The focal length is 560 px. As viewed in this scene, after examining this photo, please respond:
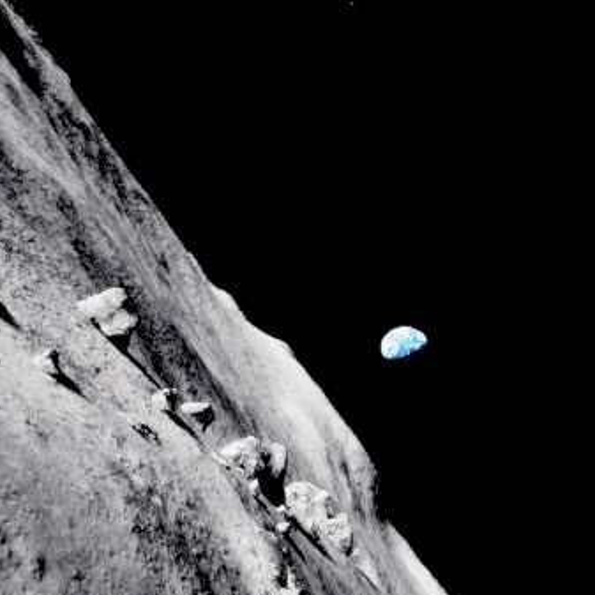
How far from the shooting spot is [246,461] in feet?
237

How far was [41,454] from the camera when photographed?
17581 millimetres

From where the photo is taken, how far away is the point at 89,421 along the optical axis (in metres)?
29.4

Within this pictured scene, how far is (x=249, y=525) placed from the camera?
3857 cm

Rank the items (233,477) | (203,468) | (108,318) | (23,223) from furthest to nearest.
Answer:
(23,223), (108,318), (233,477), (203,468)

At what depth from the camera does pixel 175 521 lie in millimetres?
25604

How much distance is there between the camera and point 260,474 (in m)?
73.8

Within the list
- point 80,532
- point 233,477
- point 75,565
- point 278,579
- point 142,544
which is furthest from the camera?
point 233,477

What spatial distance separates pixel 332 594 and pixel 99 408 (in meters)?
42.2

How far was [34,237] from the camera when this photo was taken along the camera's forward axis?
231ft

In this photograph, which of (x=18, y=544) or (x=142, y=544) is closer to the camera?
(x=18, y=544)

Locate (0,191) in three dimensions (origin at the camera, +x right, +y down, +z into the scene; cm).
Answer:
(-3180, -1043, 7070)

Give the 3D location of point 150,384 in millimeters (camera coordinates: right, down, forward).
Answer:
(-15233, 9835, 62291)

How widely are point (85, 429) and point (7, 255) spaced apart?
34209mm

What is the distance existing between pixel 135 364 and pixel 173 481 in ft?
113

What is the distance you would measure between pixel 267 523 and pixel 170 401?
15.1m

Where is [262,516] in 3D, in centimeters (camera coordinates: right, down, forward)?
(-336, 2116, 5219)

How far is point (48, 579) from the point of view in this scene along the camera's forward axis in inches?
466

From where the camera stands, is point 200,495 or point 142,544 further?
point 200,495

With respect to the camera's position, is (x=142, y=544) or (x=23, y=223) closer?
(x=142, y=544)

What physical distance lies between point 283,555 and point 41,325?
2486 centimetres

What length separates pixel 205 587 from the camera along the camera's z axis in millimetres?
21823

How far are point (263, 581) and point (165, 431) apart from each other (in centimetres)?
1814
